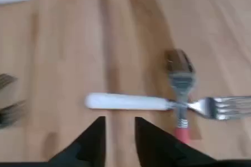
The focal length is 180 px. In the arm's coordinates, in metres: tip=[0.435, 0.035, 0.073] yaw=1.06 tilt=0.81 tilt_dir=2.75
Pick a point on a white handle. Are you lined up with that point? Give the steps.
White handle: at (127, 101)
Where the gripper would land, going straight down: (126, 144)
Gap right in the picture ≈ 0.003 m
Gap up in the picture ≈ 0.043 m
Picture right, in the arm's axes = (cos(yaw), sin(yaw)) = (cos(1.06), sin(1.06)) = (0.489, 0.872)
Picture up, in the arm's axes = (-sin(yaw), cos(yaw)) = (-0.872, 0.489)
Move = gap right × picture right + gap up × picture up = 0.003 × (0.489, 0.872) + 0.043 × (-0.872, 0.489) = (-0.036, 0.024) m
Goal = tip + move = (0.435, 0.035) + (-0.036, 0.024) = (0.399, 0.059) m
Distance to move = √((-0.036)² + 0.024²) = 0.043 m
Lined up (within 0.02 m)? 0.043 ≥ 0.02, so no
